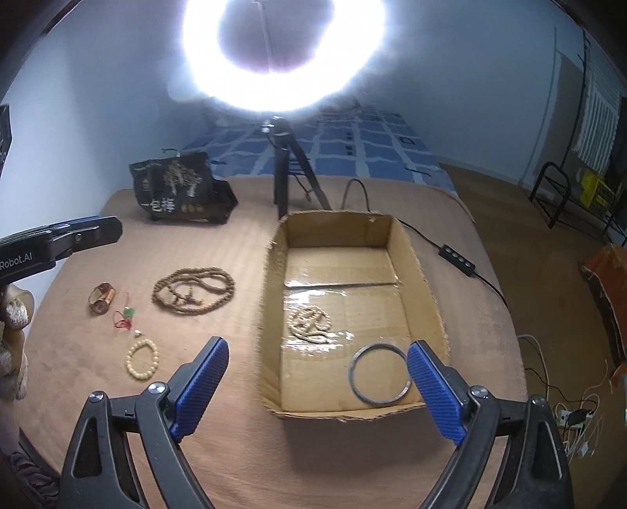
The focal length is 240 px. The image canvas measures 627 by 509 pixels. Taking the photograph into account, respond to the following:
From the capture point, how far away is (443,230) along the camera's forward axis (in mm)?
419

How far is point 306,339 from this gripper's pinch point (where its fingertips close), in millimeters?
152

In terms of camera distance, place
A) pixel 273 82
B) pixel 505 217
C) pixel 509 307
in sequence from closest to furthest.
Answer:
pixel 273 82
pixel 509 307
pixel 505 217

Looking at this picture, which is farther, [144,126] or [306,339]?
[144,126]

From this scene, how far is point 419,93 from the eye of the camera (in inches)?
44.10

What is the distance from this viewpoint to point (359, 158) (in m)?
0.654

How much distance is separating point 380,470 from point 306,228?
1.082 ft

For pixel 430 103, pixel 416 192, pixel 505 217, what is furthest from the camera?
pixel 430 103

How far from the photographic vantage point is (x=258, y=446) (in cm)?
19.7

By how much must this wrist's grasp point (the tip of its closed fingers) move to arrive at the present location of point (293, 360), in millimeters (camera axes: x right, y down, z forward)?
(-26, 63, 128)

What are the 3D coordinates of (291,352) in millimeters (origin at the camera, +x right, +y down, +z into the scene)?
(-28, 92, 264)

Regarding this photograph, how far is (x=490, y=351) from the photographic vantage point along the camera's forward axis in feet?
0.836

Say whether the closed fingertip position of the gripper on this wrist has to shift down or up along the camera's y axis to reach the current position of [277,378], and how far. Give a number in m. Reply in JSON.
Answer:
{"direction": "down", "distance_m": 0.075}

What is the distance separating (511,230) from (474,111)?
0.873 m

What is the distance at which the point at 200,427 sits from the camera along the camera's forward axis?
205 millimetres

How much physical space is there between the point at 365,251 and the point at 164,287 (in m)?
0.328

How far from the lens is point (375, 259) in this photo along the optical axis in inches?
14.06

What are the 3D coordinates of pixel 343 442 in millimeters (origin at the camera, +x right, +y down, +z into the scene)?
(28, 175, 201)

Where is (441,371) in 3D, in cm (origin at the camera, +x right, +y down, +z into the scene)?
(4.9, 3.9, 8.0)

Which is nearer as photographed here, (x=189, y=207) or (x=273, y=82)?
(x=273, y=82)

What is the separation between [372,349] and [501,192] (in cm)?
173.4

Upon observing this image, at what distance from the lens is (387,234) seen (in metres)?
0.359

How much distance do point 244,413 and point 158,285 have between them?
0.243 metres

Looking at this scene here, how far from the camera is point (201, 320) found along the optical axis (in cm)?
29.6

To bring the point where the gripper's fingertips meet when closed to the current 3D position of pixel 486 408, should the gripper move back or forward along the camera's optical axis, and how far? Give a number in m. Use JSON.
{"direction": "back", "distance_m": 0.074}

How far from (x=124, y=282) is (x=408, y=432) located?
49.4cm

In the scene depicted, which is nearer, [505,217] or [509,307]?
[509,307]
